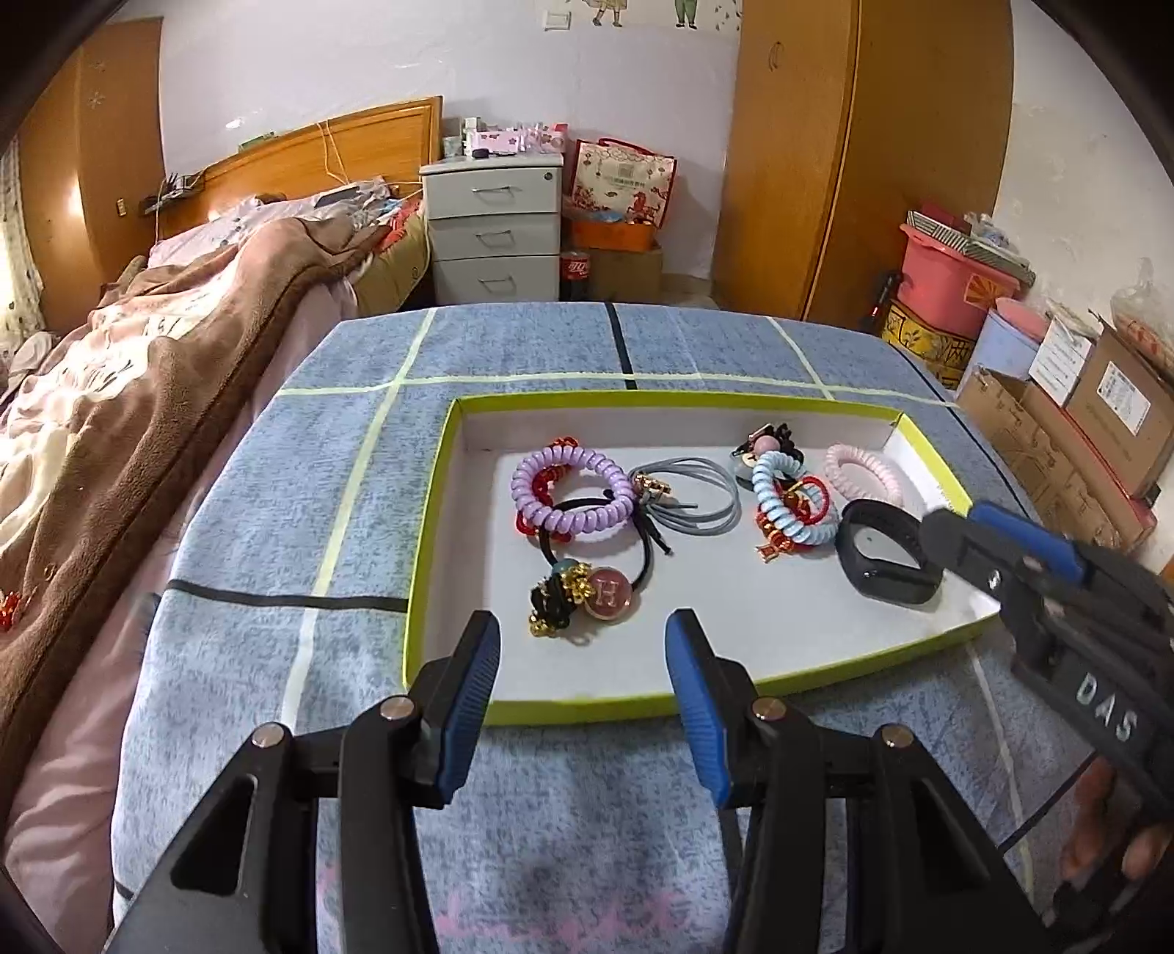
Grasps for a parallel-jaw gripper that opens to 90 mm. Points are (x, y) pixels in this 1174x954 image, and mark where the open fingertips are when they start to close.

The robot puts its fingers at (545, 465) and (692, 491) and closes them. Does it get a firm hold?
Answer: No

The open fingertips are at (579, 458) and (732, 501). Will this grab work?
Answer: No

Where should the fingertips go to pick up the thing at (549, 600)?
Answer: [[489, 513], [683, 526]]

